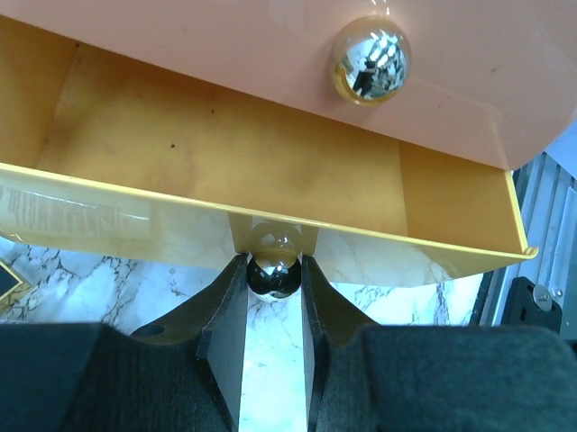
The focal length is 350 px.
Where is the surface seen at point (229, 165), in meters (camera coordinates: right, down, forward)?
(-0.034, -0.031, 0.196)

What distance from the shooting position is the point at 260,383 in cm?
26.1

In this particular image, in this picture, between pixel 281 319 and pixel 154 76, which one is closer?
pixel 154 76

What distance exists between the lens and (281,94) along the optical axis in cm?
11.6

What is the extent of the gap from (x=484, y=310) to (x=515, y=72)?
0.329 m

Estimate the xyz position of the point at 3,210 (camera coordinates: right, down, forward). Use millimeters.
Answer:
(-99, -3, 120)

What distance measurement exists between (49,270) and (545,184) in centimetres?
57.6

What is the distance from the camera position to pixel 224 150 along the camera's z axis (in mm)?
198

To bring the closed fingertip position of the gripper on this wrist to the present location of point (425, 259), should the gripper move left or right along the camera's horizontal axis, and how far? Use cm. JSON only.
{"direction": "right", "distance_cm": 6.6}

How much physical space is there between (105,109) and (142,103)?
0.73 inches

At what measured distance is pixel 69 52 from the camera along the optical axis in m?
0.171

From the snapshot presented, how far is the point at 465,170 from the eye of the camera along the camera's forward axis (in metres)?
0.190

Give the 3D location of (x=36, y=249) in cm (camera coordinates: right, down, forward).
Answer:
(-17.0, 2.0, 23.3)

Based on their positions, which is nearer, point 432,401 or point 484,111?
point 432,401

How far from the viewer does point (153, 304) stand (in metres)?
0.250

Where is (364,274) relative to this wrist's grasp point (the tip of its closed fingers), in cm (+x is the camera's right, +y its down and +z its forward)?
(4.5, 1.0, 3.7)

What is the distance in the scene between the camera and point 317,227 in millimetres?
122

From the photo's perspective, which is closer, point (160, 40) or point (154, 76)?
point (160, 40)

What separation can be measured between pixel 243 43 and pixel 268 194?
4.24 inches

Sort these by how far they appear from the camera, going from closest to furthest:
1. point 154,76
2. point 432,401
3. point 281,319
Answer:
point 432,401
point 154,76
point 281,319

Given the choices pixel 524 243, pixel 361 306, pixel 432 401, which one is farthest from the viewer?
pixel 361 306

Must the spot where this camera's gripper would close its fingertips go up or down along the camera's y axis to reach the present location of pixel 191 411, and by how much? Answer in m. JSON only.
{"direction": "down", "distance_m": 0.018}

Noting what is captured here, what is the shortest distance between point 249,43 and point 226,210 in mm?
49

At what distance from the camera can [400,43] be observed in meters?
0.091

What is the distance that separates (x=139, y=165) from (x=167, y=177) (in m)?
0.015

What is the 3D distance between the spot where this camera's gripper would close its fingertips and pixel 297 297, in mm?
152

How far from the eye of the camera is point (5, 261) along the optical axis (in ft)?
0.736
